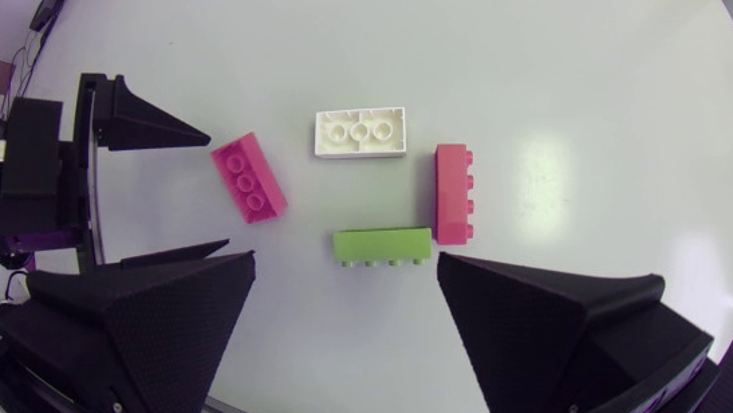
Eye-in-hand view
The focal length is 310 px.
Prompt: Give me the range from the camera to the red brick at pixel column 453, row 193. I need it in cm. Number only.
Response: 18.4

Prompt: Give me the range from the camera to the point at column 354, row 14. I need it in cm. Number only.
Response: 22.7

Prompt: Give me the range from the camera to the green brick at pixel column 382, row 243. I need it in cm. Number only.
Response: 19.1

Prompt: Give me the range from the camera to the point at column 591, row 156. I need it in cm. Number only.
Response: 19.3

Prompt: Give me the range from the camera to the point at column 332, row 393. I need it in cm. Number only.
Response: 23.0

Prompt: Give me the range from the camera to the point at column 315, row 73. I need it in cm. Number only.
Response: 23.3

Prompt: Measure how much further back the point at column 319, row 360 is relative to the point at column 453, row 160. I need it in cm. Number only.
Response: 4.9

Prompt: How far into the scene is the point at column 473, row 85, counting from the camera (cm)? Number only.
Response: 21.0

